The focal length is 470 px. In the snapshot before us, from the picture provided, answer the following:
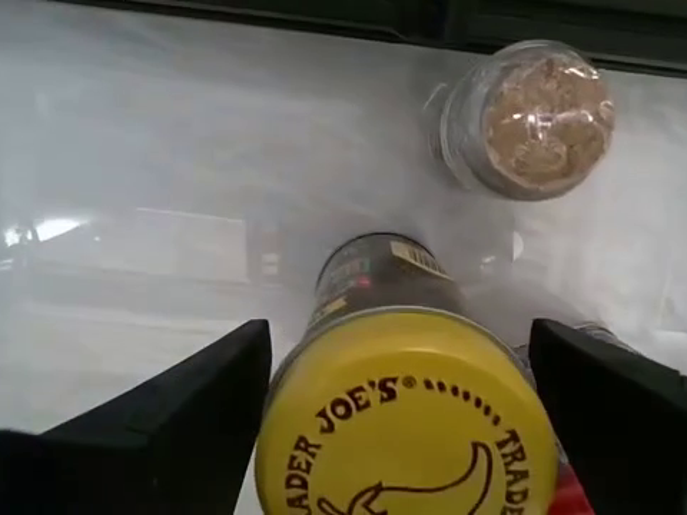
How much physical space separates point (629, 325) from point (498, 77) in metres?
0.13

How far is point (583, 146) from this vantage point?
10.9 cm

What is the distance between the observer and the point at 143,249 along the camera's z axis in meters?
0.18

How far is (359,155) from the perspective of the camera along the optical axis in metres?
0.17

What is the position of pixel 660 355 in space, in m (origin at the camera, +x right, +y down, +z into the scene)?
(0.129, 0.040, 0.182)

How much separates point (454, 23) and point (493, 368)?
12.3cm

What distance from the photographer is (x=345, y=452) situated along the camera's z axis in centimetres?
7.3

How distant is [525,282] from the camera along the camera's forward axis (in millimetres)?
179

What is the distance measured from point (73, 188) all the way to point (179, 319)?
0.06 meters

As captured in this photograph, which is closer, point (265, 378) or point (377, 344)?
point (377, 344)

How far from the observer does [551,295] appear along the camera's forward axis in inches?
7.08

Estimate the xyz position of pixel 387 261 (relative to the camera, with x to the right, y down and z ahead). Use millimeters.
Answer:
(13, 1, 131)

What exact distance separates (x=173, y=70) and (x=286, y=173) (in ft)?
0.18

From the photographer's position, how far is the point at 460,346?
2.81 inches

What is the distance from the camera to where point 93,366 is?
19.3 cm

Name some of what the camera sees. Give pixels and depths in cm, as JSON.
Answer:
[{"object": "yellow-lidded jar", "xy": [400, 419], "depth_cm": 7.1}]

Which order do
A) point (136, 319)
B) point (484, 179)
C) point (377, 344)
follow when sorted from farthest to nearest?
point (136, 319) → point (484, 179) → point (377, 344)

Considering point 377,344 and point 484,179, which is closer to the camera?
point 377,344
